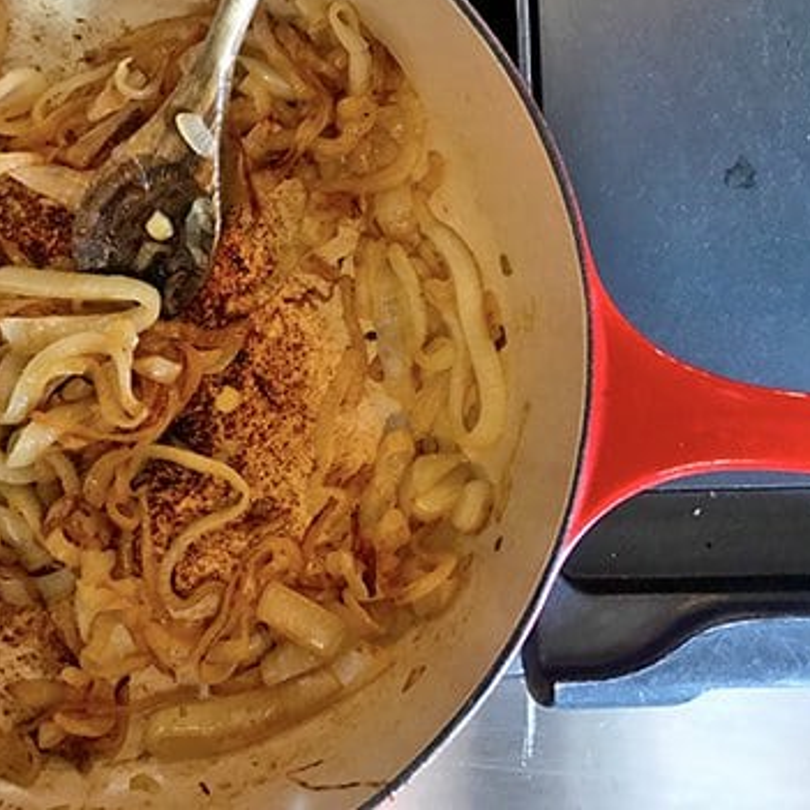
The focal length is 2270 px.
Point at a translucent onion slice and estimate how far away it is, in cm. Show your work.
Pixel: (236, 716)
Edge pixels: (146, 744), (342, 686)
Span in pixels = sqrt((342 - 146)^2 + (744 - 686)^2) = 204 px
True span: about 5.4 cm
Distance = focal length * true span / span in pixels = 2270 * 5.4 / 204 = 60.1 cm
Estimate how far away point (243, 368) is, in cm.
60.7
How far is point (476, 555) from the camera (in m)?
0.590
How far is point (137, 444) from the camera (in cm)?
59.4
